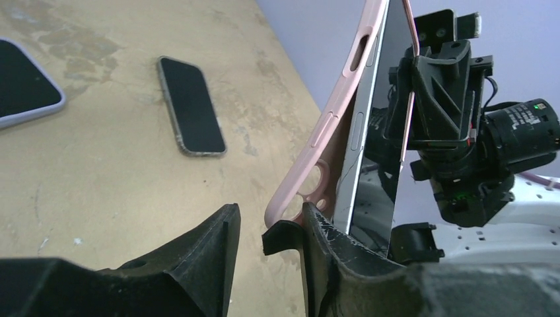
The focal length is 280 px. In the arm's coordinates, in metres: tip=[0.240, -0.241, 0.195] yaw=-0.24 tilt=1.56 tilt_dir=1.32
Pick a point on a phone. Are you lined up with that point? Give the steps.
Phone: pixel (199, 137)
Spot straight below the gripper: (124, 289)
Gap right in the picture ≈ 0.021 m
Gap up in the picture ≈ 0.193 m
Picture right, in the arm's axes = (cos(yaw), sin(yaw)) = (cos(-0.24), sin(-0.24)) = (0.971, -0.238)
Picture up, in the arm's axes = (-sin(yaw), cos(yaw)) = (0.238, 0.971)
Move = gap right * picture right + gap up * picture up = 0.021 * (0.971, -0.238) + 0.193 * (0.238, 0.971) = (0.066, 0.182) m
New position = tip + move = (0.240, -0.241) + (0.066, 0.182) = (0.306, -0.059) m
Distance to move = sqrt(0.066^2 + 0.182^2) = 0.194 m
Lined up (within 0.02 m)? 0.194 >= 0.02, so no
